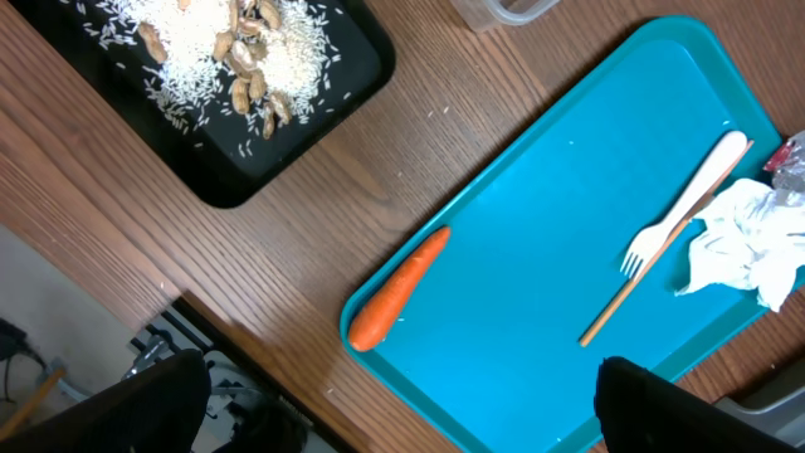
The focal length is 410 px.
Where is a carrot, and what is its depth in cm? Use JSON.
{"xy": [372, 322], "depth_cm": 36.0}
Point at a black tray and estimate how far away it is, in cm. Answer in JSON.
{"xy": [224, 175], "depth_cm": 34.2}
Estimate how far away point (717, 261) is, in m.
0.38
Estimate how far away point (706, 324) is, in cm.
41.4
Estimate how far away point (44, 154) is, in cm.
32.7
